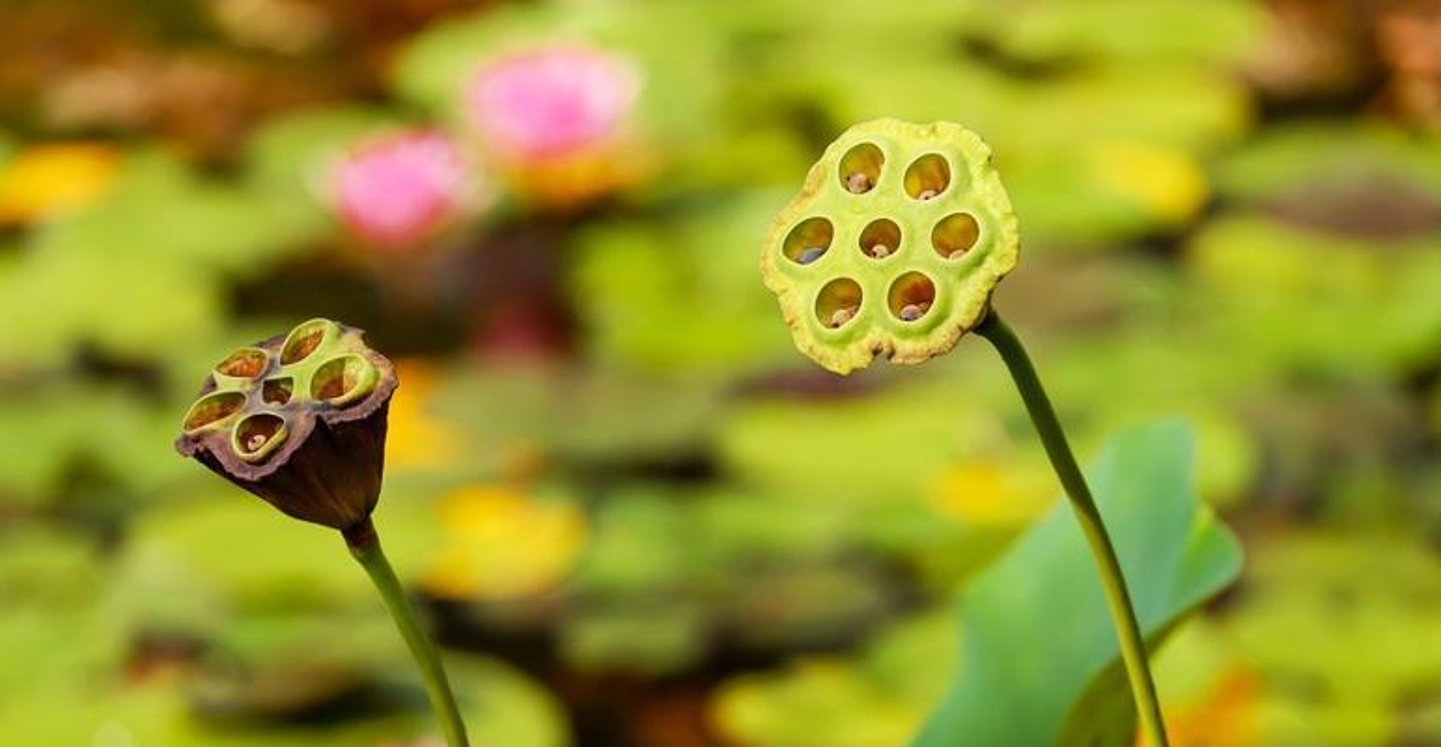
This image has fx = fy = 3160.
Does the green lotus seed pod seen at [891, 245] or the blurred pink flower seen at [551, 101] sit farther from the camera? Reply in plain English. My answer is the blurred pink flower.
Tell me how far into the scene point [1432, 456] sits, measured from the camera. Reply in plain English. Looks like 1.77 m.
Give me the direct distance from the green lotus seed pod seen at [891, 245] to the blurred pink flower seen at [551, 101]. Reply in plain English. Estimated: 1.15 m.
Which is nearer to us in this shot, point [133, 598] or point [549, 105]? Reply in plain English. Should be point [133, 598].
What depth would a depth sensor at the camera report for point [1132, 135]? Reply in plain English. Point [1132, 135] sits about 2.13 m away.
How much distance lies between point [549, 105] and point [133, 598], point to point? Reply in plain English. ~0.53 m
